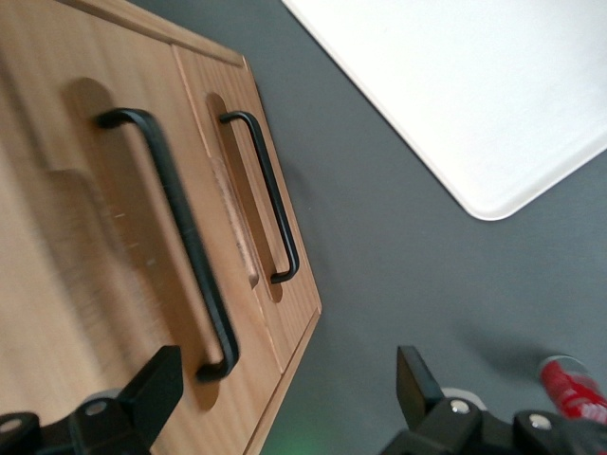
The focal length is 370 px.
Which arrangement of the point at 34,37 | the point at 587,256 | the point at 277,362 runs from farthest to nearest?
the point at 587,256, the point at 277,362, the point at 34,37

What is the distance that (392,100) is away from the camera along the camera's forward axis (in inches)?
16.18

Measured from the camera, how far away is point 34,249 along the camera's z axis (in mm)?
147

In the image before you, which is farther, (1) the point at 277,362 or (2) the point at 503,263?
(2) the point at 503,263

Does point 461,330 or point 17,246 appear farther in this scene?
point 461,330

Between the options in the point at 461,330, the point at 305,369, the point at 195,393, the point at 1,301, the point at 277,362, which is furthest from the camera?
the point at 305,369

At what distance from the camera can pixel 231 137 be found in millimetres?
342

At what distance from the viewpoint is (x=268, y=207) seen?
386 mm

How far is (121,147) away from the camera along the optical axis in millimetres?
205

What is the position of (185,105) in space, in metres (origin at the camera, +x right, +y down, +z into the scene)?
(-0.095, -0.095, 0.282)

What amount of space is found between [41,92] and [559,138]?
0.443 meters

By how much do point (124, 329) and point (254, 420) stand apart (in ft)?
0.461

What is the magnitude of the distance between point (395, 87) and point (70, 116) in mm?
331

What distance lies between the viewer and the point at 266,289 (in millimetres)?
342

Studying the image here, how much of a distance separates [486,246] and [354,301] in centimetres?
17.8

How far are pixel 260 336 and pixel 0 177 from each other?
219mm

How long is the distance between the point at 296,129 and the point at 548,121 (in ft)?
0.902

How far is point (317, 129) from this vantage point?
0.441 m

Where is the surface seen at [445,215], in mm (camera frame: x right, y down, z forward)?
(163, -15, 432)

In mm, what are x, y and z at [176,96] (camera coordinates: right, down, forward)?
(-98, -99, 273)

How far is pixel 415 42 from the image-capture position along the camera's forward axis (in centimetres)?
39.0

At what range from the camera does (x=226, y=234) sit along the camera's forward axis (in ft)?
0.964
